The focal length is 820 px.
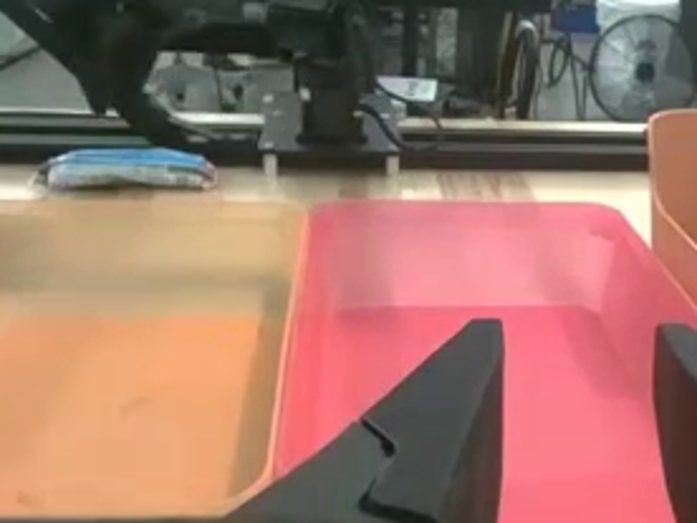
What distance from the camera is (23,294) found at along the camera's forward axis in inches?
19.97

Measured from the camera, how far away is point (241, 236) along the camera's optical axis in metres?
0.498

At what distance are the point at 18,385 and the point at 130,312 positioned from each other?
0.261 feet

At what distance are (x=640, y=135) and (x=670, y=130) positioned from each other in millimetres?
346

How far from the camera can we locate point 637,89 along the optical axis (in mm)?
3192

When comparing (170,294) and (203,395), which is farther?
(170,294)

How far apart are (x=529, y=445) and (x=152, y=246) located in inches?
9.74

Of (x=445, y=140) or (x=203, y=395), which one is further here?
(x=445, y=140)

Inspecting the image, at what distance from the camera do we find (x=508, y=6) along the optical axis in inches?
45.17

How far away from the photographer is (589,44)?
3210 millimetres

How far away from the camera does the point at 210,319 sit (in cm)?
49.4

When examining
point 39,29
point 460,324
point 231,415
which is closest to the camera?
point 231,415

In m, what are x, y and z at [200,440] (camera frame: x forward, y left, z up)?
(0.393, 0.064, -0.080)

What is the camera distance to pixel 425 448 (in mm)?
71

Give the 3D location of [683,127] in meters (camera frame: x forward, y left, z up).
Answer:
(0.484, -0.209, 0.084)

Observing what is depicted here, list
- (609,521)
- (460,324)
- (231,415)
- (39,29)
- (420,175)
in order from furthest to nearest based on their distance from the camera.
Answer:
(420,175), (39,29), (460,324), (231,415), (609,521)

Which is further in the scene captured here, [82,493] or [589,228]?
[589,228]

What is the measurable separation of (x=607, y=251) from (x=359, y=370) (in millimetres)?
165

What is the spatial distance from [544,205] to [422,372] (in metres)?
0.407

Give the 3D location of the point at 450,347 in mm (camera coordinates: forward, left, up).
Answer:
(96, -12, -10)

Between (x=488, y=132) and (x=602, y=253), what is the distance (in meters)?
0.336

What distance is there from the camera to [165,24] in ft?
1.859

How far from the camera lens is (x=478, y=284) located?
0.497 m
